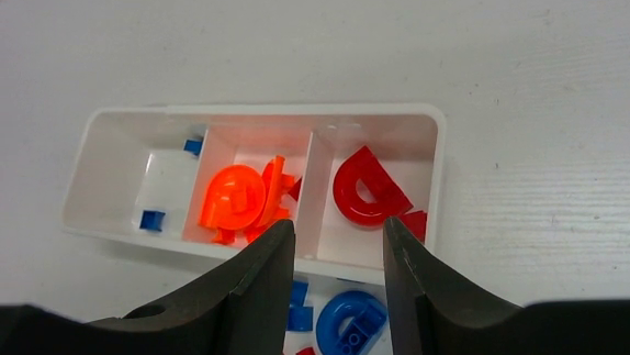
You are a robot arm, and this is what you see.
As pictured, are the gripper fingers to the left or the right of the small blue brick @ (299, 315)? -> right
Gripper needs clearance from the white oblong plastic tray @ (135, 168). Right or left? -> right
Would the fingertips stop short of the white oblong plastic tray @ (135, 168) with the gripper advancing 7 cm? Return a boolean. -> true
